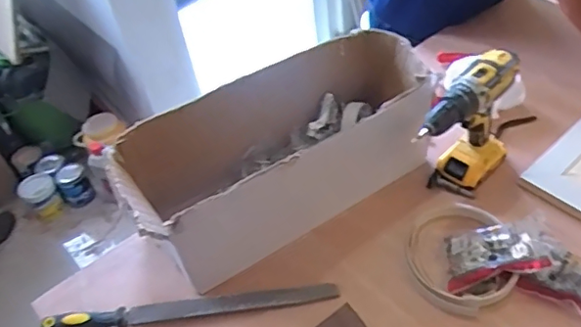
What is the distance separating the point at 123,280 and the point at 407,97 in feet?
1.713

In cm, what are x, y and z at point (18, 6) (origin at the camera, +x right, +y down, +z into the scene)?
(-95.6, -55.0, 205.7)

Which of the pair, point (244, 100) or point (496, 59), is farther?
point (244, 100)

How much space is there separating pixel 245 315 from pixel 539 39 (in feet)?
2.710

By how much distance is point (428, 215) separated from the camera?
874 mm

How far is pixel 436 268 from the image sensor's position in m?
0.794

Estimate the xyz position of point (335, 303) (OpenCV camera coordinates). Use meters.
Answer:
(0.065, 0.197, 0.774)

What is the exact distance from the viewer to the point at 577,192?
2.871 feet

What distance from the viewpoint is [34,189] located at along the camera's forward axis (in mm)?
1996

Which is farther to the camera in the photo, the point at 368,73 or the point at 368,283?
the point at 368,73

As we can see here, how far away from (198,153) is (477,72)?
45.0cm

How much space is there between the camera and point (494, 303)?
2.437 ft

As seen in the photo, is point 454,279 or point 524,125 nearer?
point 454,279

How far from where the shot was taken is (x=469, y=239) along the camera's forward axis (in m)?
0.784

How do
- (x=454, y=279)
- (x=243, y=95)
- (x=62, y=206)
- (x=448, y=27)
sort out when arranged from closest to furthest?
1. (x=454, y=279)
2. (x=243, y=95)
3. (x=448, y=27)
4. (x=62, y=206)

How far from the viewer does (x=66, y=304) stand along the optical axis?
866mm

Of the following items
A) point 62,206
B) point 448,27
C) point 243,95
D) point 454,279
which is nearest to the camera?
point 454,279

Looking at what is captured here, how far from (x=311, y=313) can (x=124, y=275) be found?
319 millimetres

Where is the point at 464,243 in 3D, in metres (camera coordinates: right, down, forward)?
(0.252, 0.115, 0.787)

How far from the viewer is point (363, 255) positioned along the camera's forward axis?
2.777 feet

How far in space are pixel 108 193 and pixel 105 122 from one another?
0.839ft

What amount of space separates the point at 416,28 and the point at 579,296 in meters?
0.744

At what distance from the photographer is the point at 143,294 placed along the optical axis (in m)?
0.876
